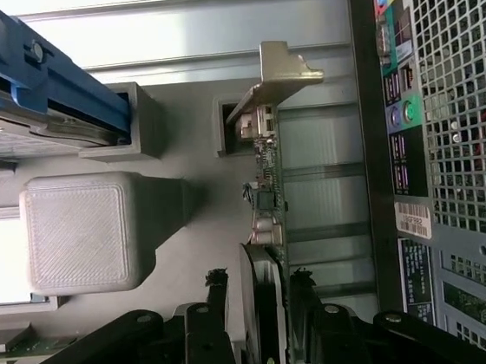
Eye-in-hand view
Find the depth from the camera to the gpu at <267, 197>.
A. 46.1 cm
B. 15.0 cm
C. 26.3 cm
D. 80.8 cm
B.
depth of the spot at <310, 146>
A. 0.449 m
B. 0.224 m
B.
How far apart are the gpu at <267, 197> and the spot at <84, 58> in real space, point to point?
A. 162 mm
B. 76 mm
A.
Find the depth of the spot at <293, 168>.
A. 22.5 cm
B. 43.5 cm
A.
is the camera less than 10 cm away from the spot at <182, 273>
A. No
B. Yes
A.
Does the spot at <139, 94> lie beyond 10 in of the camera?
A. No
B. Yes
A.
